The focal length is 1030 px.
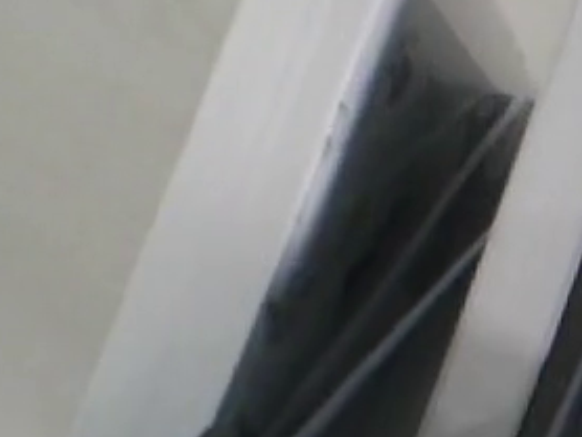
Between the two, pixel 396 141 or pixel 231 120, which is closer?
pixel 231 120

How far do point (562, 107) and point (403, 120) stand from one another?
0.128ft

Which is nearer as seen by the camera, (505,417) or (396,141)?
(505,417)

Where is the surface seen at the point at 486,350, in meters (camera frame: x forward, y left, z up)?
(0.115, -0.022, -0.015)

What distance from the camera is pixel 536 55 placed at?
1.070 ft

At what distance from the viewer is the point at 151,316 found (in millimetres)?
130

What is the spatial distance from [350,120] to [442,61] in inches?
1.45

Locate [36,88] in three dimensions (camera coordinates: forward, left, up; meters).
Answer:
(0.389, 0.090, 0.047)

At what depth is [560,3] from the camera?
0.326 metres

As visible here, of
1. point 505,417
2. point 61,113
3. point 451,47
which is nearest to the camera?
point 505,417

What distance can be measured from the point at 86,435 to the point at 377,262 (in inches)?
2.31

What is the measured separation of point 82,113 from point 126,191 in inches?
1.31

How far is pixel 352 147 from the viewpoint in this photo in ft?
0.438

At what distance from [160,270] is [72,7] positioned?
276 millimetres

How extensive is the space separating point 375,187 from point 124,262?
23.0 cm

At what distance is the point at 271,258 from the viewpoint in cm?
12.6

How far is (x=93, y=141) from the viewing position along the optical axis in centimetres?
37.9

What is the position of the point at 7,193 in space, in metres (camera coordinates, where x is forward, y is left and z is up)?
(0.388, 0.100, 0.009)

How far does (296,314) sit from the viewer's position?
13.9 cm

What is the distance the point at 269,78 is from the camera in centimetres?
12.8

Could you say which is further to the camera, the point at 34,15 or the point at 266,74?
the point at 34,15

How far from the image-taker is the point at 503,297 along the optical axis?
0.378 feet

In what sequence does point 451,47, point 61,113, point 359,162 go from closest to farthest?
point 359,162, point 451,47, point 61,113
